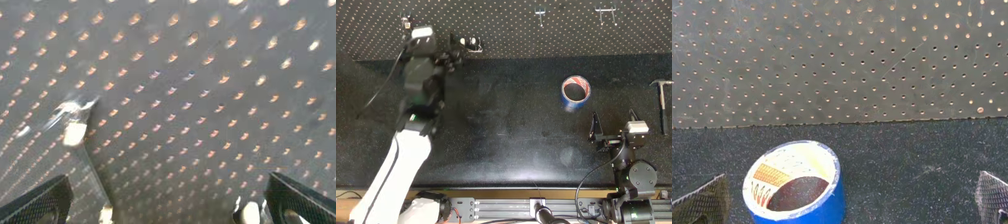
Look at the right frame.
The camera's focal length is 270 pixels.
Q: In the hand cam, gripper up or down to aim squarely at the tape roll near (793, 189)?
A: down
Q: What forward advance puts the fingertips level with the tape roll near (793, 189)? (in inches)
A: 5.1
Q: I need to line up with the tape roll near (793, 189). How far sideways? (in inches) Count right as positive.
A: -2.6
